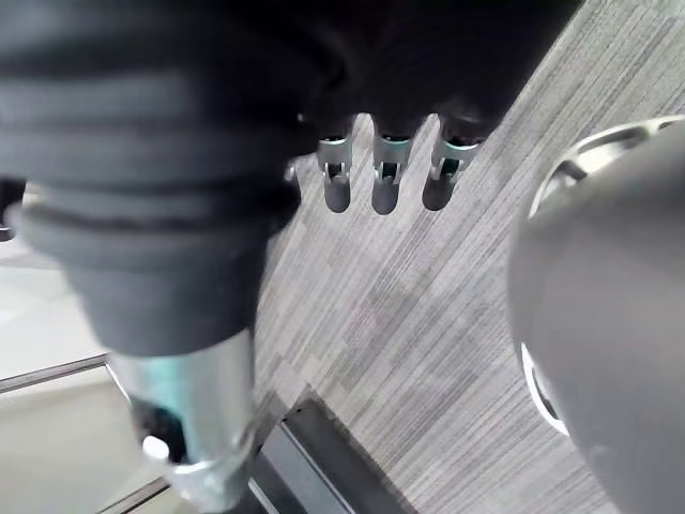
Question: If I'm looking through this camera, how far away is the spot at (637, 401)?
A: 6.6 cm B: 3.7 cm C: 2.1 cm D: 11.5 cm
Answer: D

Question: Which one is farther, camera-wise: the spot at (300, 305) or the spot at (147, 405)?
A: the spot at (147, 405) B: the spot at (300, 305)
Answer: B

Question: The spot at (304, 477): less than 30 cm from camera?
A: Yes B: No
Answer: B

Question: What is the distance between the camera and the spot at (351, 334)?
A: 71.9 cm B: 111.6 cm C: 46.3 cm D: 29.9 cm
Answer: A

Question: For the log: distance between the spot at (147, 405) and the spot at (351, 334)?
A: 106.9 cm B: 66.6 cm
Answer: B

